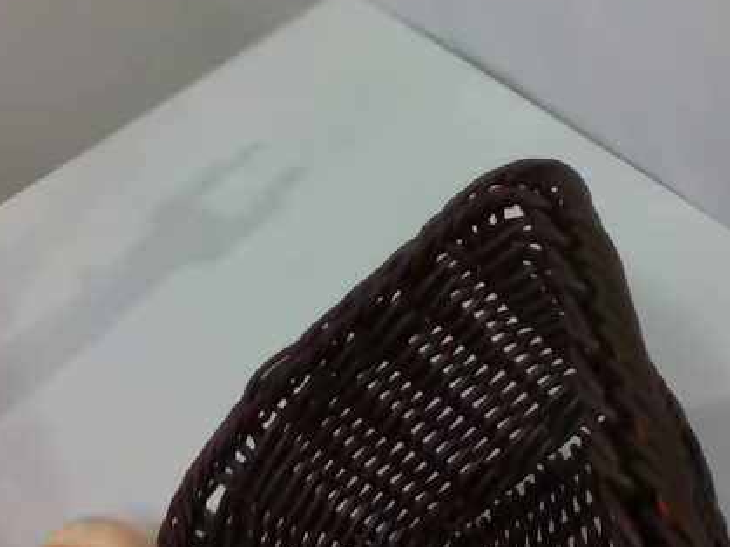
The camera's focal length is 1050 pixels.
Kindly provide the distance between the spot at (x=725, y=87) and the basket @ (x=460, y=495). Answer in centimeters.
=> 20.2 centimeters
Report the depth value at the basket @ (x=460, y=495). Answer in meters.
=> 0.435 meters
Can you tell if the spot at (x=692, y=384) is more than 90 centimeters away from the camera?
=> nope
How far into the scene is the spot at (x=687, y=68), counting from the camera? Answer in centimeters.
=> 45.0 centimeters
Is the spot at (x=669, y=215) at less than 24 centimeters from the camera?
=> nope
